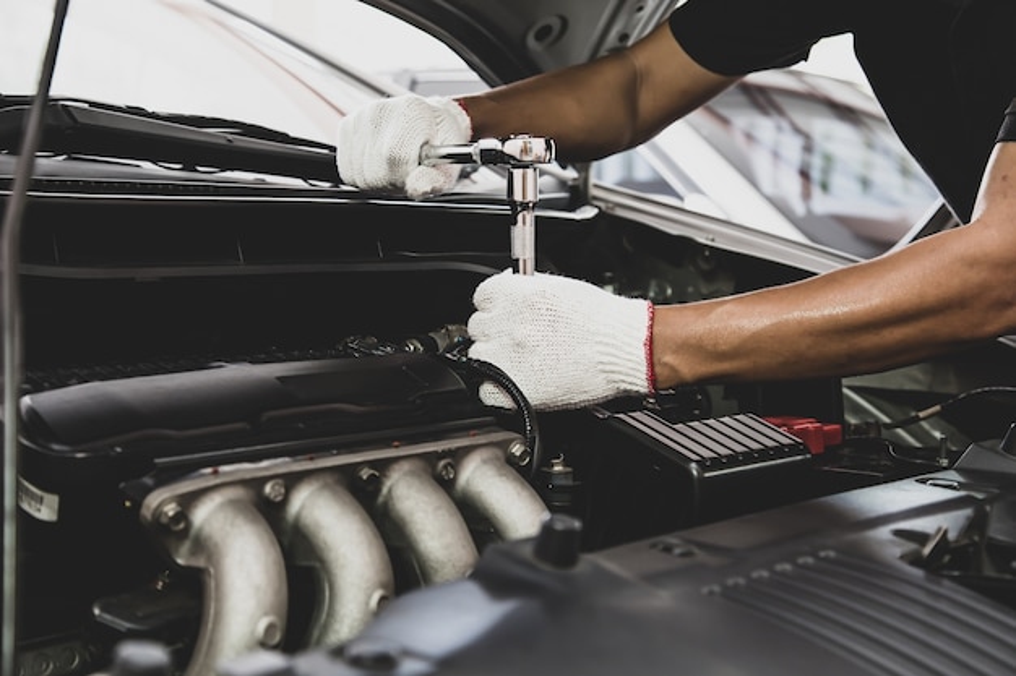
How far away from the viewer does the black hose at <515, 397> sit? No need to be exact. That's 1.3m.
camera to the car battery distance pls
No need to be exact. Approximately 1.2m.
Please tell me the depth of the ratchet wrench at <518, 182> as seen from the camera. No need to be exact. It's roughly 1.3m from the lens.
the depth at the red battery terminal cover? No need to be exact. That's 1.5m.
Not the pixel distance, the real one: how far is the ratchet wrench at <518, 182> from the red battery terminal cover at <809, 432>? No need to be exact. My estimate is 0.4m.
